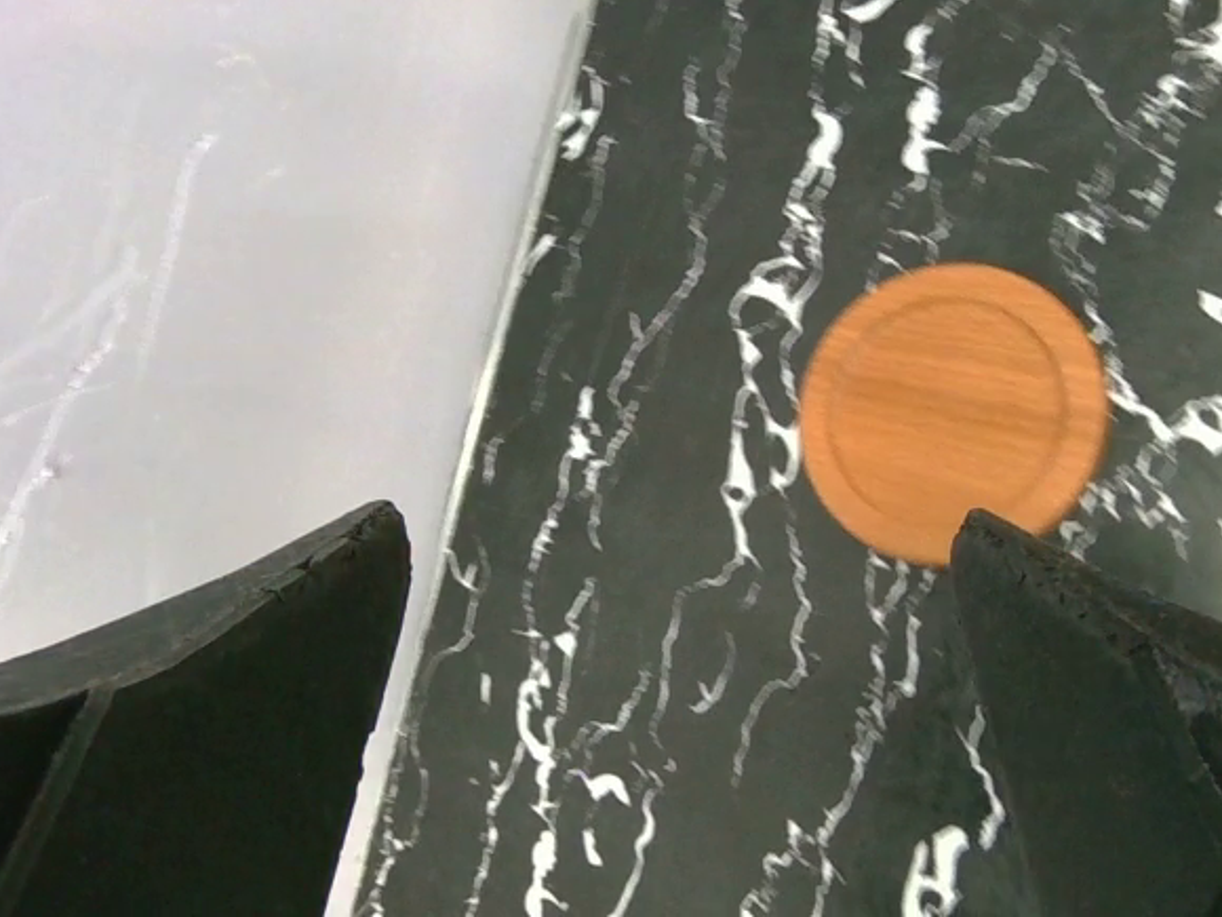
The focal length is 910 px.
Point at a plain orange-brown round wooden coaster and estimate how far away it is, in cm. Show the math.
Location: (953, 395)
Edge pixels: (805, 459), (1099, 361)
Span in the image = sqrt((1099 - 805)^2 + (459 - 361)^2) = 310 px
Real span: about 8.9 cm
Distance from the camera = focal length * real span / span in the image = 910 * 8.9 / 310 = 26.1 cm
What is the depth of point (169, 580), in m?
0.306
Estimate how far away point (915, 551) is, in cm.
26.4
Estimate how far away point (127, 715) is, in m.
0.076
